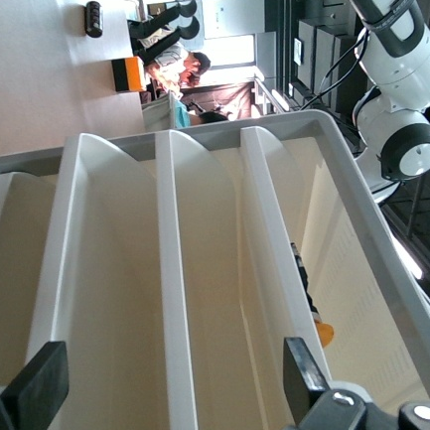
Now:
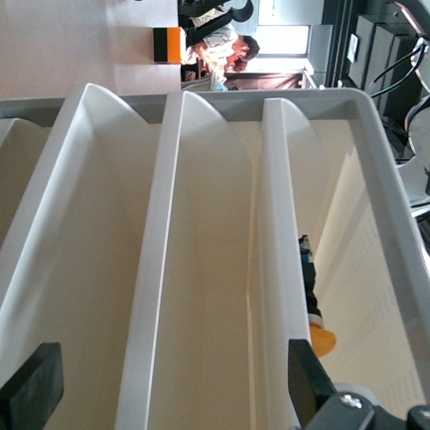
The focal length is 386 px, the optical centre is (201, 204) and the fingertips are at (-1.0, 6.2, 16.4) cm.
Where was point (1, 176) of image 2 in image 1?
[9, 228]
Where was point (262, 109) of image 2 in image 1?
[239, 137]
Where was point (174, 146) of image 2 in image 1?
[171, 182]
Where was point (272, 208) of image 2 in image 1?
[265, 225]
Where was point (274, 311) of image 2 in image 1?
[283, 314]
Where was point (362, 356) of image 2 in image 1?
[359, 342]
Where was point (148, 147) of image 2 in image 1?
[141, 183]
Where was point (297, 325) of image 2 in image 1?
[304, 323]
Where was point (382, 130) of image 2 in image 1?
[343, 140]
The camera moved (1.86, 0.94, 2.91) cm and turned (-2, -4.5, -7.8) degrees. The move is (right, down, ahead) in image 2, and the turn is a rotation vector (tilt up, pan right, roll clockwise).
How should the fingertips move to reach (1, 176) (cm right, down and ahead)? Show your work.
In image 1: (9, 228)
Lens distortion: small
With the camera's turn undone = (9, 228) rotated by (2, 4.5, 7.8) degrees = (45, 191)
Shift in x = 45 - 1 = 44 px
Pixels from centre = 45 - 201 = -156 px
Depth = (focal length * move right - pixels from centre * move ahead) / shift = (386 * 1.86 - (-156) * 2.91) / 44 = (717.96 - (-453.96)) / 44 = 1171.92 / 44 = 26.6 cm
Right of the camera = (x - centre x) * depth / focal length = (1 - 201) * 26.6 / 386 = -13.8 cm
Down from the camera = (y - centre y) * depth / focal length = (176 - 204) * 26.6 / 386 = -1.9 cm
From the fingertips = (right, down, depth) - fingertips = (-13.8, -1.9, 26.6) - (-1.0, 6.2, 16.4) = (-12.8, -8.1, 10.2) cm
Between the fingers? no
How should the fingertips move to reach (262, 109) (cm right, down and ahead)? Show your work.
In image 1: (239, 137)
Lens distortion: small
With the camera's turn undone = (239, 137) rotated by (2, 4.5, 7.8) degrees = (280, 130)
Shift in y = 130 - 109 = 21 px
Pixels from centre = 130 - 204 = -74 px
Depth = (focal length * move down - pixels from centre * move ahead) / shift = (386 * 0.94 - (-74) * 2.91) / 21 = (362.84 - (-215.34)) / 21 = 578.18 / 21 = 27.5 cm
Right of the camera = (x - centre x) * depth / focal length = (262 - 201) * 27.5 / 386 = 4.3 cm
Down from the camera = (y - centre y) * depth / focal length = (109 - 204) * 27.5 / 386 = -6.8 cm
From the fingertips = (right, down, depth) - fingertips = (4.3, -6.8, 27.5) - (-1.0, 6.2, 16.4) = (5.3, -13.0, 11.1) cm
Between the fingers? no
